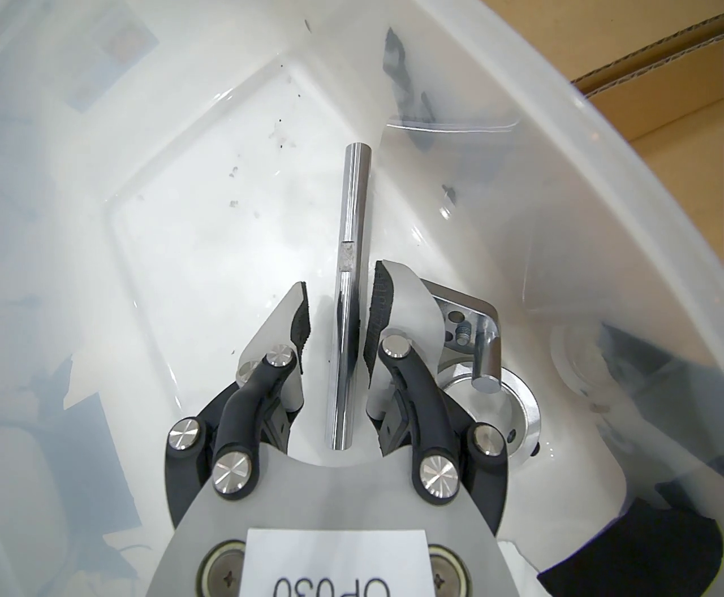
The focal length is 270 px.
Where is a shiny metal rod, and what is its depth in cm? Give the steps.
Location: (350, 238)
Edges: (337, 449), (359, 142)
Span in the image = √((359 − 337)² + (449 − 142)²) = 308 px
True span ≈ 15.2 cm
Distance from the camera = focal length × true span ÷ span in the image = 270 × 15.2 ÷ 308 = 13.3 cm
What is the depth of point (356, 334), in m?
0.136
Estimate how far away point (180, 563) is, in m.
0.047
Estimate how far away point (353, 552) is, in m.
0.048
